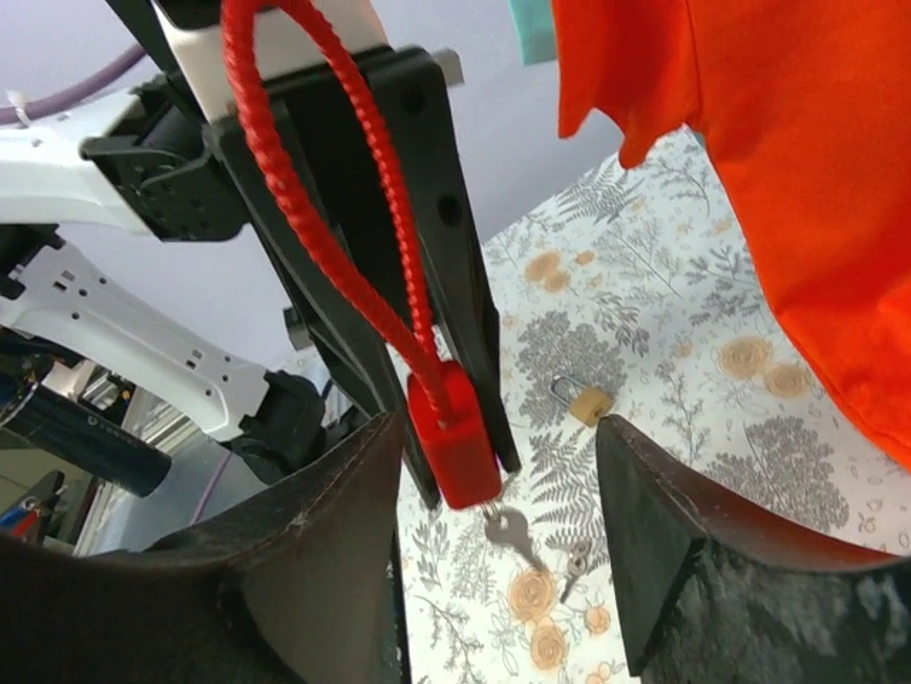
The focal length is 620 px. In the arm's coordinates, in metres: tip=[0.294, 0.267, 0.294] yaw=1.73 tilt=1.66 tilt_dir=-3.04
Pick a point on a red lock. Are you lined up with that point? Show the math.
Red lock: at (457, 445)
Spot straight below the gripper: below the image
Error right in the image ≈ -0.020 m
Error up in the image ≈ 0.008 m
Image right, in the arm's axes = (cos(yaw), sin(yaw)) = (cos(1.73), sin(1.73)) = (-0.159, 0.987)
Image up, in the arm's axes = (-sin(yaw), cos(yaw)) = (-0.987, -0.159)
Move = error right · image right + error up · image up = -0.020 · (-0.159, 0.987) + 0.008 · (-0.987, -0.159) = (-0.005, -0.021) m
New position = tip + move = (0.294, 0.267) + (-0.005, -0.021) = (0.289, 0.246) m
Distance to move = √((-0.005)² + (-0.021)²) = 0.022 m
Lined up (within 0.02 m)? 0.022 ≥ 0.02, so no
